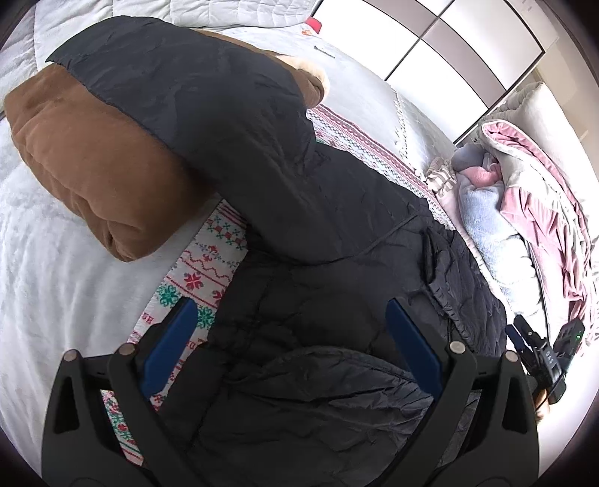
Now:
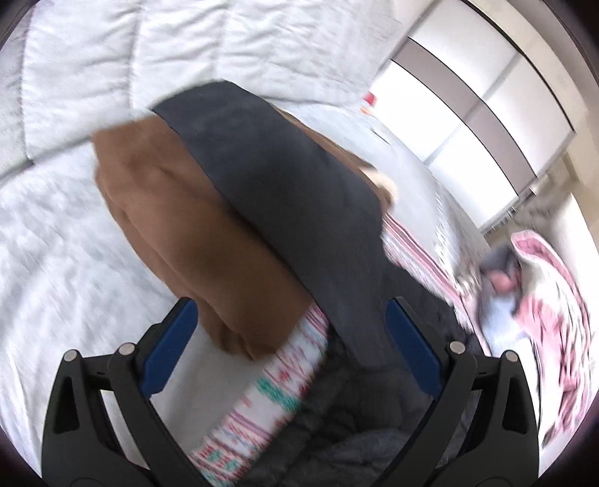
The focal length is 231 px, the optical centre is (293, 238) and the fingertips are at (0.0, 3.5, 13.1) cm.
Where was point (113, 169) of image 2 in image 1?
[18, 118]
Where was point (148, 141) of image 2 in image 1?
[44, 83]
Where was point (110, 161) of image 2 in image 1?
[14, 112]
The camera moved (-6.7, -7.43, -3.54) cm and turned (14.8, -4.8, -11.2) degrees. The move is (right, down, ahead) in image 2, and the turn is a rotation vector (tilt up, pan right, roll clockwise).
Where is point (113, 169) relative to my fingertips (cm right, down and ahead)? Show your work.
In image 1: (18, 118)
Lens distortion: too large to triangulate
Depth ≈ 14.0 cm
Right of the camera ≈ -14.8 cm
Down from the camera ≈ -5.7 cm
From the fingertips = (right, down, depth) - fingertips = (-14.8, -5.7, 14.0) - (0.0, 3.5, 13.1) = (-14.8, -9.2, 0.9) cm
Would closing now pinch that exact spot? no
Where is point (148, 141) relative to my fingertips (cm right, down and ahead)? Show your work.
In image 1: (44, 83)
Lens distortion: too large to triangulate
Depth ≈ 15.7 cm
Right of the camera ≈ -12.5 cm
Down from the camera ≈ -8.4 cm
From the fingertips = (right, down, depth) - fingertips = (-12.5, -8.4, 15.7) - (0.0, 3.5, 13.1) = (-12.5, -11.9, 2.6) cm
Would closing now pinch that exact spot? no
